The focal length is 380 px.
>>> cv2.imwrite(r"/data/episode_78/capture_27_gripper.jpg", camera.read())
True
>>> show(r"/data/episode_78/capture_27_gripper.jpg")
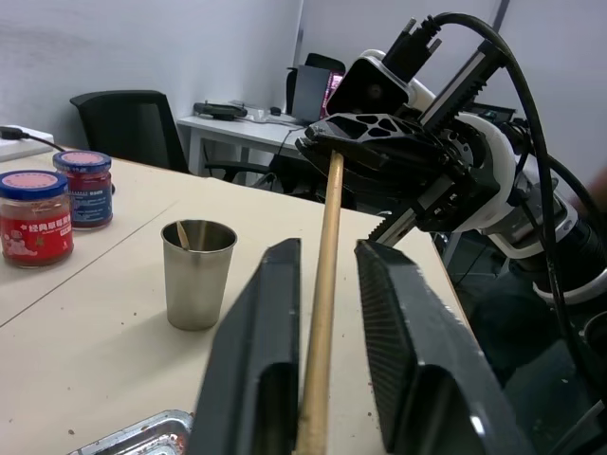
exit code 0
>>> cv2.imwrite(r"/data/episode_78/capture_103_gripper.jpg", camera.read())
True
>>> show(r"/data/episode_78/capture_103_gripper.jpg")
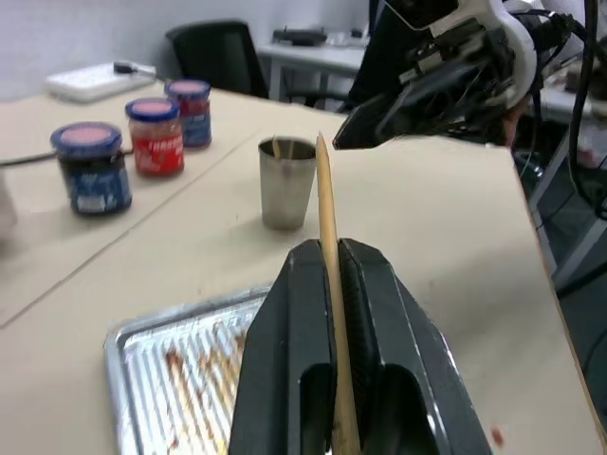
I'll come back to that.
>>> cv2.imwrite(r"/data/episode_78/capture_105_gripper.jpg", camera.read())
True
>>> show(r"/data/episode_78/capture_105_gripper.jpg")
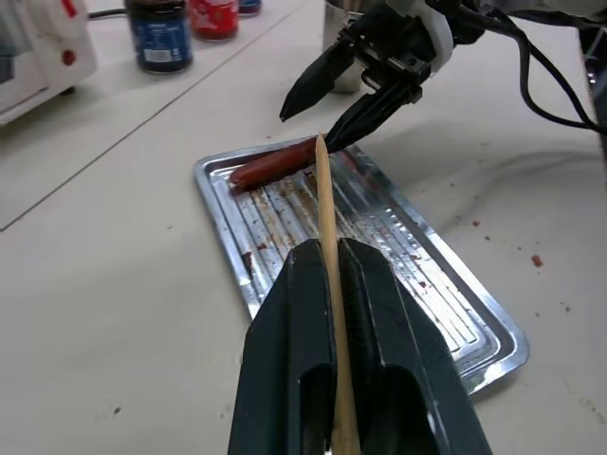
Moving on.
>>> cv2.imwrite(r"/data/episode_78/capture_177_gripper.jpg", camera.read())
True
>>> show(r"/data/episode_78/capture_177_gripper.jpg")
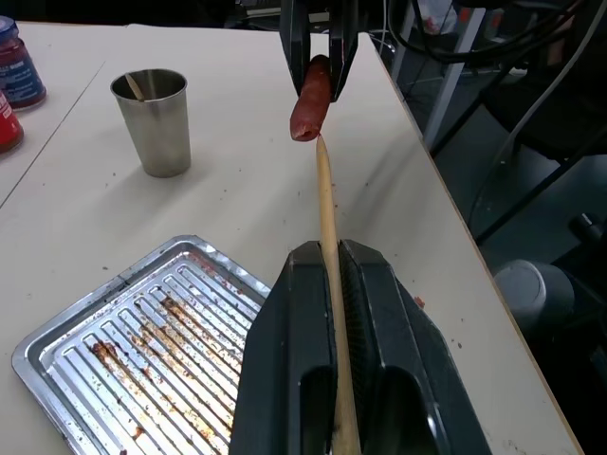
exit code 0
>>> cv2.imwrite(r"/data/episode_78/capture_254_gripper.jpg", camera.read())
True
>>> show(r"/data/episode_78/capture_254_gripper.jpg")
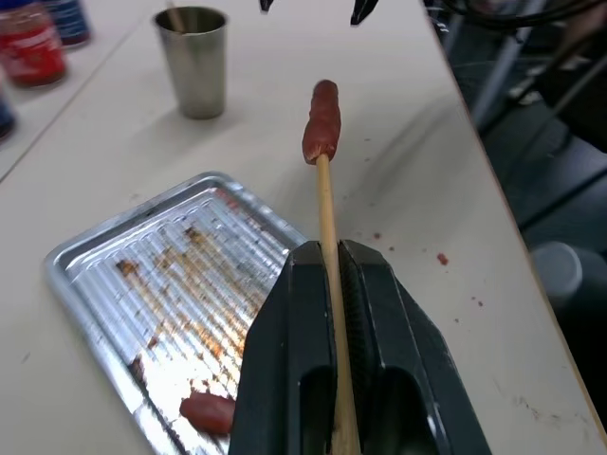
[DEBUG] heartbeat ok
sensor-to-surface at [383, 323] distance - 65 millimeters
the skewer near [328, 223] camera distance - 104 millimeters
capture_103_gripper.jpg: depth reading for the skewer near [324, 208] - 108 millimeters
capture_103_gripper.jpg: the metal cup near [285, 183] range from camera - 367 millimeters
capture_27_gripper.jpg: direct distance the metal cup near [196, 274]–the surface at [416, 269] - 262 millimeters
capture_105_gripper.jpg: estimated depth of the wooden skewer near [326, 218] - 107 millimeters
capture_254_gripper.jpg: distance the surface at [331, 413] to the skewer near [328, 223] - 53 millimeters
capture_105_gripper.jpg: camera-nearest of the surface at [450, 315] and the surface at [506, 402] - The surface at [506, 402]
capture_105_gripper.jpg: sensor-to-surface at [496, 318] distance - 214 millimeters
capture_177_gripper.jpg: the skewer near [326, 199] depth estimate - 112 millimeters
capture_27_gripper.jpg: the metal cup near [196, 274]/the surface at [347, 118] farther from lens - The metal cup near [196, 274]
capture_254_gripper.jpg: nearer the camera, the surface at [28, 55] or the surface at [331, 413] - The surface at [331, 413]
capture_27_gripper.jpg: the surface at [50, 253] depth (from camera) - 382 millimeters
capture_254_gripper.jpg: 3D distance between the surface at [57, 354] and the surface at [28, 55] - 329 millimeters
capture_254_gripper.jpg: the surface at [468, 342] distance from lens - 221 millimeters
